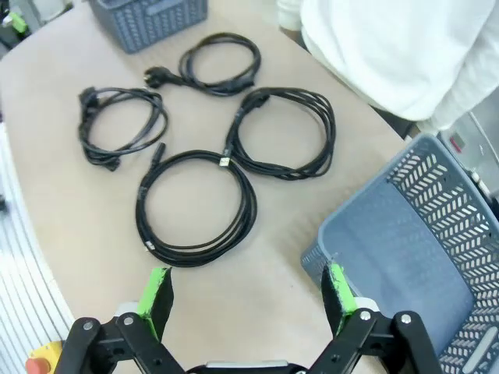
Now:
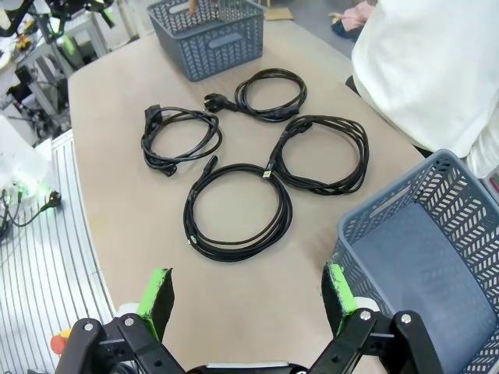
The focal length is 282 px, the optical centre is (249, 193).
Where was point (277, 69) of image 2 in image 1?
[225, 34]
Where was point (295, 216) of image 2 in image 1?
[260, 207]
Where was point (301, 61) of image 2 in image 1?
[253, 23]
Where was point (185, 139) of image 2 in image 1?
[127, 125]
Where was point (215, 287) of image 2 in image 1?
[181, 296]
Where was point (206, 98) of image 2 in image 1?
[146, 73]
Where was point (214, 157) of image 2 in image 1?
[162, 145]
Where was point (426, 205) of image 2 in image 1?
[399, 185]
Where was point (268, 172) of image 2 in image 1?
[226, 159]
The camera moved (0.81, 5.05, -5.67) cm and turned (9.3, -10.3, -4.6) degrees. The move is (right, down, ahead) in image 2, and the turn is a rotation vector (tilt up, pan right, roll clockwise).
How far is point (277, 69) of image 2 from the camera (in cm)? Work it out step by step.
Match in image 1: (225, 34)
Lens distortion: too large to triangulate
Depth by eye ≈ 59.6 cm
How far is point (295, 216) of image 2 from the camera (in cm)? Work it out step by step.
Match in image 1: (260, 207)
Lens distortion: small
Without the rotation = (260, 207) rotated by (-9.3, 10.3, 4.6) degrees = (309, 258)
Disparity in y = 258 - 216 = 42 px
Pixels from centre = 258 - 193 = 65 px
Depth = (focal length × move down - pixels from centre × move ahead) / disparity = (282 × 5.05 - 65 × (-5.67)) / 42 = (1424.1 - (-368.55)) / 42 = 1792.65 / 42 = 42.7 cm
